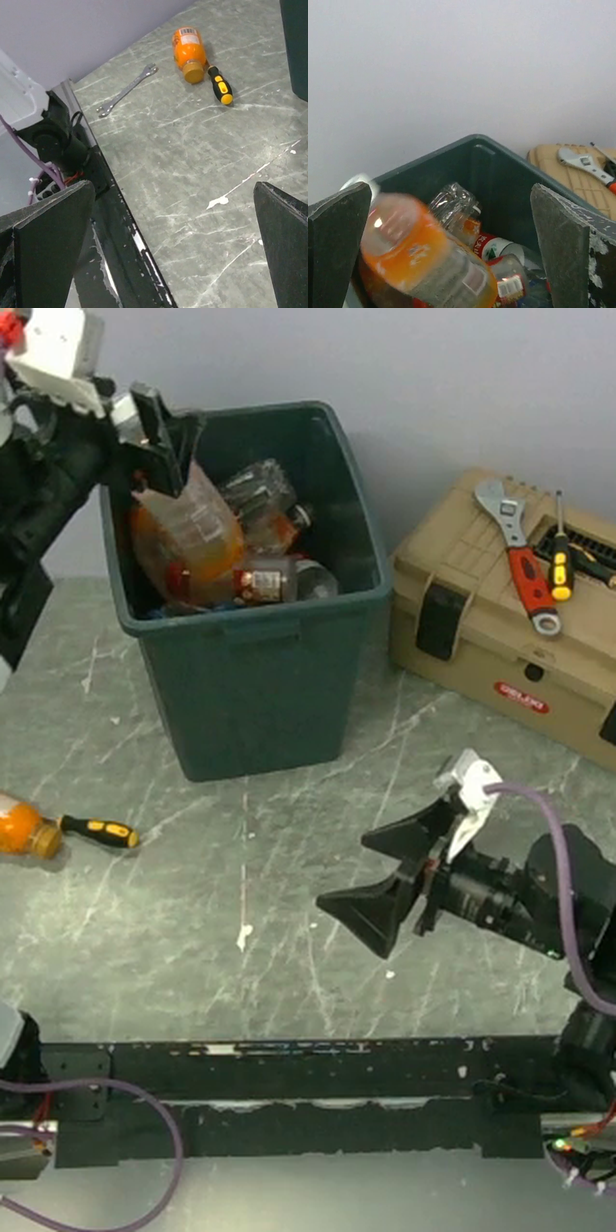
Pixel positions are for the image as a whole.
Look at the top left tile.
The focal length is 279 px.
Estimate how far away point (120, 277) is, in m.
0.391
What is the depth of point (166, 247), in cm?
39.5
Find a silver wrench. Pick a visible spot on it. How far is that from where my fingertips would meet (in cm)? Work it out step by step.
Where the fingertips would meet: pixel (173, 187), depth ~ 14.9 cm
Silver wrench: pixel (126, 90), depth ~ 62.1 cm
Ahead = object depth - fingertip depth = 62.1 - 14.9 = 47.2 cm
Right of the fingertips ~ -12.5 cm
Down from the fingertips ~ -15.7 cm
Distance = sqrt(ahead**2 + right**2 + down**2) = sqrt(47.2**2 + (-12.5)**2 + (-15.7)**2) = 51.3 cm
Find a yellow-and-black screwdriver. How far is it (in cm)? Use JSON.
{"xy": [221, 85], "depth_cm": 49.1}
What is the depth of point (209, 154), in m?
0.458
